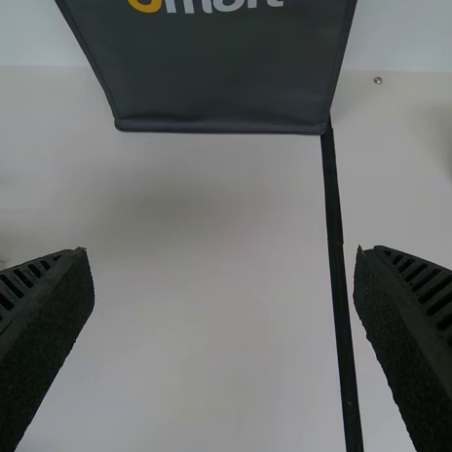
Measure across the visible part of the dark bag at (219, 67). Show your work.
Physical span ≈ 29.0 cm
Edge pixels: (93, 67), (340, 67)
Apparent span = 340 - 93 = 247 px
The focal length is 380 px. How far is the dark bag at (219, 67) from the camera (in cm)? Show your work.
Distance from the camera = focal length * physical span / apparent span = 380 * 29.0 / 247 = 44.6 cm
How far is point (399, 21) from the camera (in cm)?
52.3
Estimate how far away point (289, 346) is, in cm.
42.2
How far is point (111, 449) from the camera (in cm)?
37.8
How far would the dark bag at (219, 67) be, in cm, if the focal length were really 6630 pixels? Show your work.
Distance from the camera = focal length * physical span / apparent span = 6630 * 29.0 / 247 = 778.4 cm
